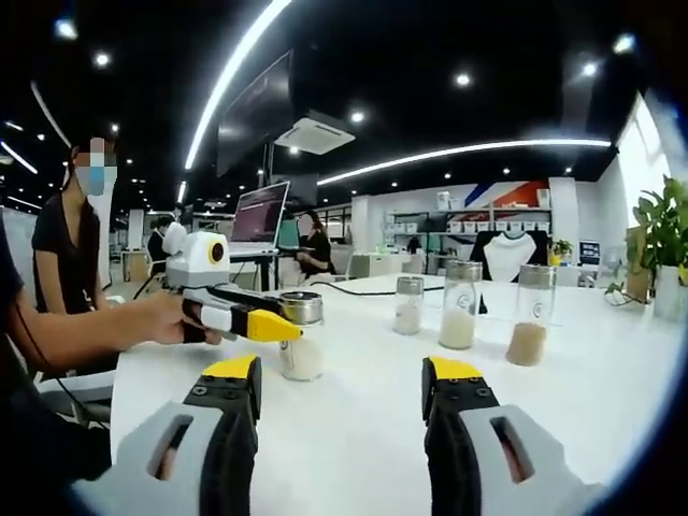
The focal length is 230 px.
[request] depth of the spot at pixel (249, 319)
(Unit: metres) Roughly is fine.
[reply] 0.2
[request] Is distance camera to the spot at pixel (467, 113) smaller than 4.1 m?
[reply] Yes.
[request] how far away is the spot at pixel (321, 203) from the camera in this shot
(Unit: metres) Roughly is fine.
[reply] 6.1
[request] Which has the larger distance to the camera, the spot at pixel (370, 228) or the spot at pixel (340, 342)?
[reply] spot at pixel (370, 228)
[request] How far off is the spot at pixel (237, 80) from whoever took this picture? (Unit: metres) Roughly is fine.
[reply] 2.0
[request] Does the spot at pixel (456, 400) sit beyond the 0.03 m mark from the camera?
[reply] Yes.
